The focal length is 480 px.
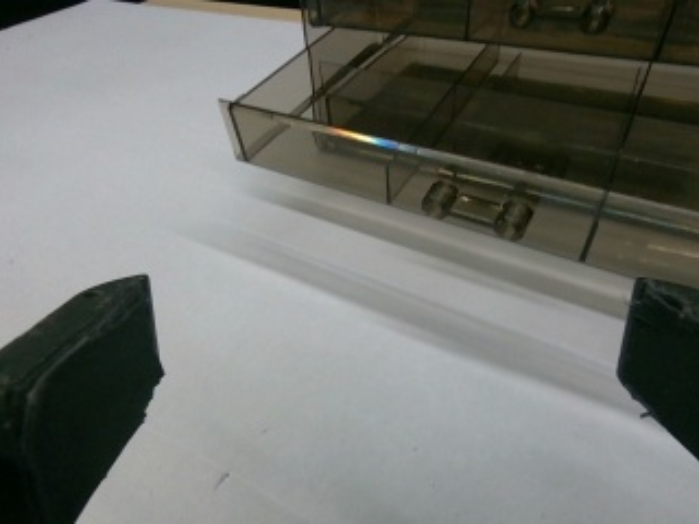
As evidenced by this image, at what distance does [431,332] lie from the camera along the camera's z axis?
0.180 m

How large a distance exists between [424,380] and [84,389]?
0.399ft

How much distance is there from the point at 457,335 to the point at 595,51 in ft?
0.385

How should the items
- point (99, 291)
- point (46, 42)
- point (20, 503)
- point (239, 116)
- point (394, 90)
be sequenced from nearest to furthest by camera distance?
point (20, 503) < point (99, 291) < point (239, 116) < point (394, 90) < point (46, 42)

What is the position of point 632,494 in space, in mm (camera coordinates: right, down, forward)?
(81, 66, 135)

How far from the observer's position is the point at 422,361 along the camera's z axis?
17.1 centimetres

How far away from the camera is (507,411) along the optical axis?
15.6cm

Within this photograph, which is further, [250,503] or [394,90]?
[394,90]

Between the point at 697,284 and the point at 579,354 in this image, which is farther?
the point at 579,354

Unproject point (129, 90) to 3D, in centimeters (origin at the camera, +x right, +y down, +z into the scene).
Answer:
(-17.1, -13.4, 36.7)

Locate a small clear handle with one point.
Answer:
[477, 206]

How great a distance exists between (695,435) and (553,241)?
0.286ft

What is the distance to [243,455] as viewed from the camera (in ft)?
0.490

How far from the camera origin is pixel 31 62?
0.428 metres

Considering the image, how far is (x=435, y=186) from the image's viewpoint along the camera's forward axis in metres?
0.165

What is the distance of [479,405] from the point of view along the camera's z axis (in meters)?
0.158

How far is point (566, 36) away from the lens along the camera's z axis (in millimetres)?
177

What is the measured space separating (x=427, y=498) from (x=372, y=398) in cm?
3.6
